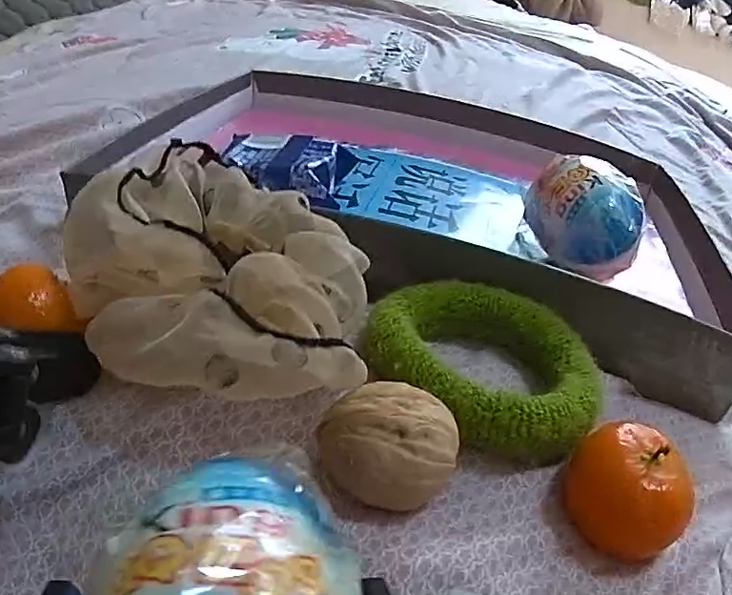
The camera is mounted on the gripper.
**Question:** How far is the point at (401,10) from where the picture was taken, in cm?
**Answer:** about 87.0 centimeters

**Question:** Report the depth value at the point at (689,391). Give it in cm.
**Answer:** about 20.7 centimeters

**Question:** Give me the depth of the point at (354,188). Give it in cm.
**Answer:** about 30.8 centimeters

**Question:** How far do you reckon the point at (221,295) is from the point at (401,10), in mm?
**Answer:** about 871 millimeters

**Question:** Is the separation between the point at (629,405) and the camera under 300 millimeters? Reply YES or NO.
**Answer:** YES

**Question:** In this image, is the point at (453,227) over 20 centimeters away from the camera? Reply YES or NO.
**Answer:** YES

